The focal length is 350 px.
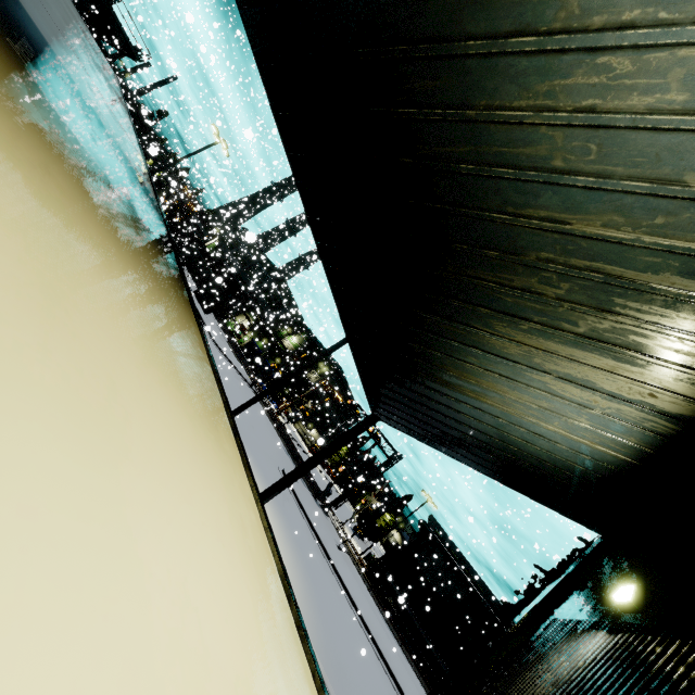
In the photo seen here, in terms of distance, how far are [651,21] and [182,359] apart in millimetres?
3512

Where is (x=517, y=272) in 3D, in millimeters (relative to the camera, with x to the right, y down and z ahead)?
(1973, -876, 4035)

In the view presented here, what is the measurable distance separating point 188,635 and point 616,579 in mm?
7116

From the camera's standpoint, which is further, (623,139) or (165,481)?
(623,139)

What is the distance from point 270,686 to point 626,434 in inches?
231

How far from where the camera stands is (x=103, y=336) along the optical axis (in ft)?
4.13

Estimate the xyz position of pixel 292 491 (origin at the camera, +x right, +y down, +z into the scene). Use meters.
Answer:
(-3.83, 10.04, 24.25)

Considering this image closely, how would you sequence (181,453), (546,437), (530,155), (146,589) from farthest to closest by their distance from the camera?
(546,437), (530,155), (181,453), (146,589)

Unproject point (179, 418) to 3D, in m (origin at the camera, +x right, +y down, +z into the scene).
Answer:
(-0.73, 0.31, 1.51)

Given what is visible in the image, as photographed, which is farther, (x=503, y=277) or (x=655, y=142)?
(x=503, y=277)

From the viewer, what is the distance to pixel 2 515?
60cm

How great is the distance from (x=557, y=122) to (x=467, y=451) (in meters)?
7.59

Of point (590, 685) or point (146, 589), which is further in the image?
point (590, 685)

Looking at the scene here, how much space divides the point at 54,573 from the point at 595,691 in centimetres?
465

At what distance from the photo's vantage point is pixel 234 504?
1.58m

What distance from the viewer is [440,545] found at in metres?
47.6

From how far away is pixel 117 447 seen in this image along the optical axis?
3.26 feet

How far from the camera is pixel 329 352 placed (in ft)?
42.5

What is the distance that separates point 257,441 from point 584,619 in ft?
71.9

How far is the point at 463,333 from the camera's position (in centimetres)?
543

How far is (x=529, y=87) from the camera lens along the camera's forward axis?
8.92ft

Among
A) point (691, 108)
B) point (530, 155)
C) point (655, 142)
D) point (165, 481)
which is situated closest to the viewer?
point (165, 481)

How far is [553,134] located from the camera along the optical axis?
2.86 m
